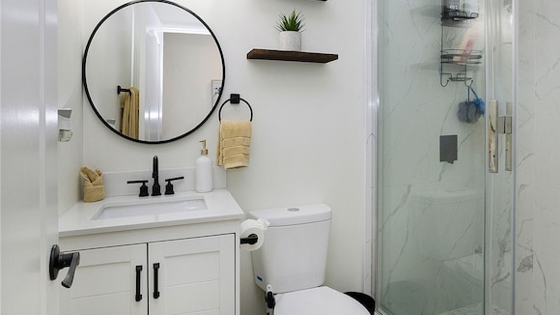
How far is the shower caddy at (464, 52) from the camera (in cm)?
160.6
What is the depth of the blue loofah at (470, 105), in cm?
153.1
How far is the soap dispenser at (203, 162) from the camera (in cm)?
179.8
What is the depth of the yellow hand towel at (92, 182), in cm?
164.1
